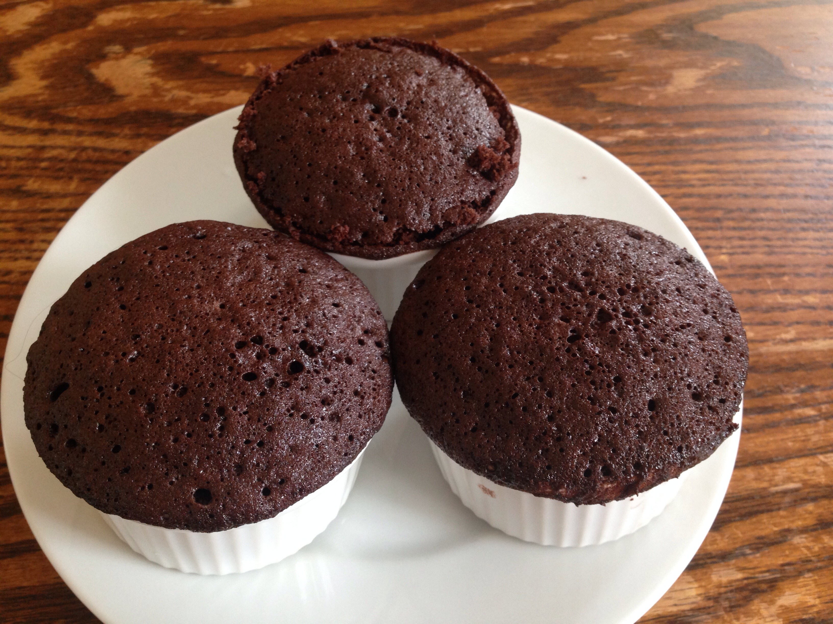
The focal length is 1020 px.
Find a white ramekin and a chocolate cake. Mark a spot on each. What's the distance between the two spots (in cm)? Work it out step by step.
White ramekin: pixel (242, 537), depth: about 27.0 cm
Chocolate cake: pixel (207, 376), depth: about 26.1 cm
Difference across the image: about 4.4 cm
Depth difference = 27.0 - 26.1 = 0.9 cm
Total distance = sqrt(difference across the image^2 + depth difference^2) = sqrt(4.4^2 + 0.9^2) = 4.5 cm
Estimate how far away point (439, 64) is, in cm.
31.9
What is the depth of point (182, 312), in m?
0.27
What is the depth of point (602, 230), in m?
0.29
